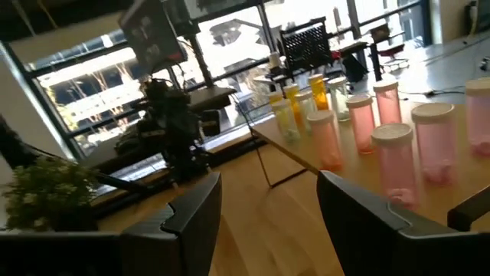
The gripper's remaining advance to be level with the pink medicine bottle at 392,135 is 2.6 inches.
I need to move sideways to line up with the pink medicine bottle at 392,135, and the move is 3.5 inches right.
